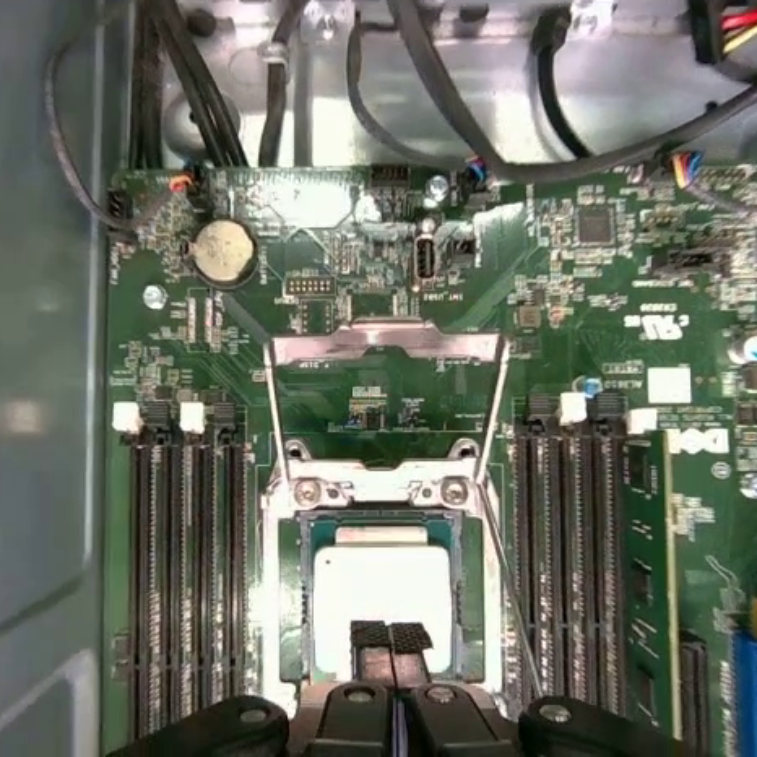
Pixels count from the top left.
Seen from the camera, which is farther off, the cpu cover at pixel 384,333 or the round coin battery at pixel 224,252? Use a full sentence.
Of the cpu cover at pixel 384,333 and the round coin battery at pixel 224,252, the one with the larger depth is the round coin battery.

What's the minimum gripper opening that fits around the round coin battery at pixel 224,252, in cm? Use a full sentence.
For the round coin battery at pixel 224,252, the width is 2.3 cm.

